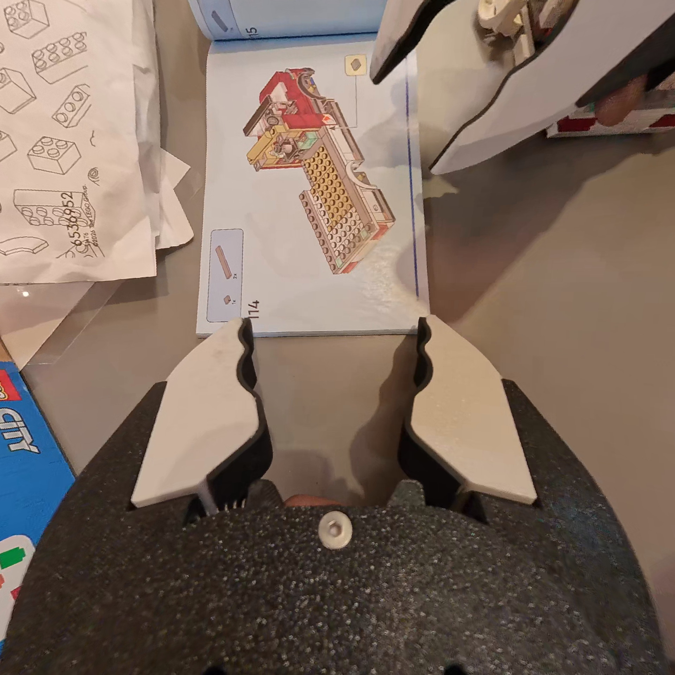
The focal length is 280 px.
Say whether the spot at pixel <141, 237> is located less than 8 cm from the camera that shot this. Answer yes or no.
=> no
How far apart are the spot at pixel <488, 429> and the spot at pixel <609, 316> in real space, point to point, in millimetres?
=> 137 mm
